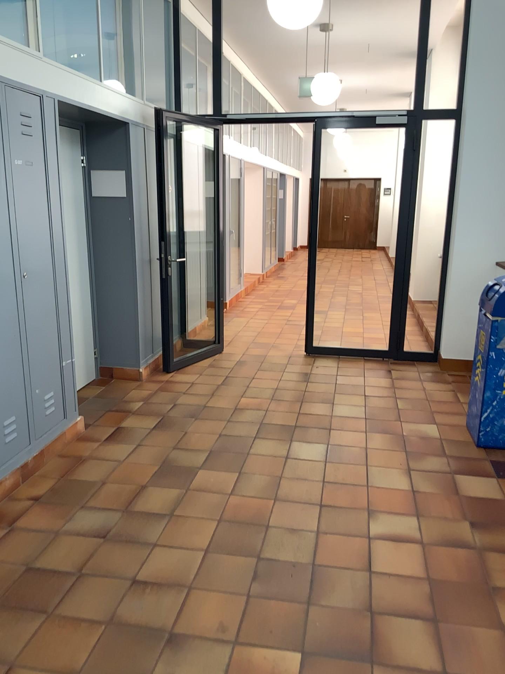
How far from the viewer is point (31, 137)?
10.2ft

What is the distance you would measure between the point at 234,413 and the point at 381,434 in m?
1.10

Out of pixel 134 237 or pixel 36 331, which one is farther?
pixel 134 237

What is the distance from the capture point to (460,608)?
7.40ft

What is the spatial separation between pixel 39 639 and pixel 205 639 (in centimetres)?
61

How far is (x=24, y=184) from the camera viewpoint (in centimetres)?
306

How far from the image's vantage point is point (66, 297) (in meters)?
3.60

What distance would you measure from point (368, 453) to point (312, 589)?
138 cm

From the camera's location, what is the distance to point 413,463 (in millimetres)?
3461

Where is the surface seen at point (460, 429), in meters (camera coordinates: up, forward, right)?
(-0.70, 3.96, 1.48)

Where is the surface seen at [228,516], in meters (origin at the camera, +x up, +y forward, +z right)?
(-0.96, 2.88, -0.12)

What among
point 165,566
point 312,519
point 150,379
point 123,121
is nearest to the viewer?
point 165,566

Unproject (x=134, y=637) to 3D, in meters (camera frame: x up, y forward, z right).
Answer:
(-1.15, 2.09, -0.44)

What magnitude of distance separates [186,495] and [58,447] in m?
1.03

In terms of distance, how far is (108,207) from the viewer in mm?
4703

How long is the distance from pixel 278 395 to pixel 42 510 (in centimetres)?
221

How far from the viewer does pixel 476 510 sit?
2.94 metres

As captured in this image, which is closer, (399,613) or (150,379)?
(399,613)

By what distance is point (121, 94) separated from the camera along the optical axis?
4.26 meters

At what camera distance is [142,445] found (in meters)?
3.70

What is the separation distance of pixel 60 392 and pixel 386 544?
218 centimetres

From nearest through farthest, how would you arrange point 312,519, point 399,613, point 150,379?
point 399,613, point 312,519, point 150,379
